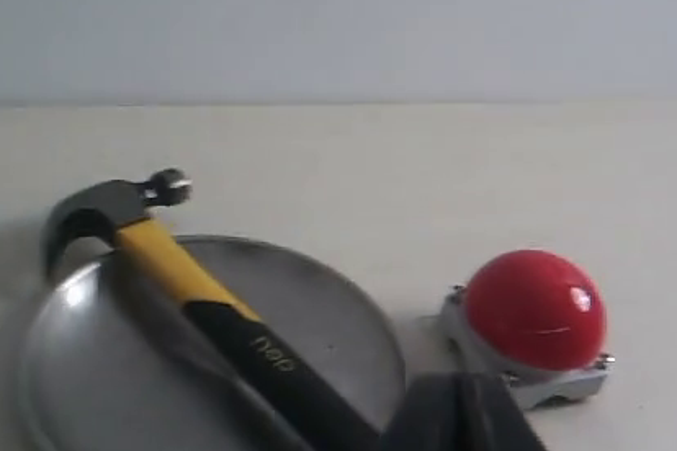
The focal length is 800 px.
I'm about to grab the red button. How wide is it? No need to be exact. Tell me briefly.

roughly 86 millimetres

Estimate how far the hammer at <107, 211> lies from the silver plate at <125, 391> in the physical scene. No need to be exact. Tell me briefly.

roughly 111 millimetres

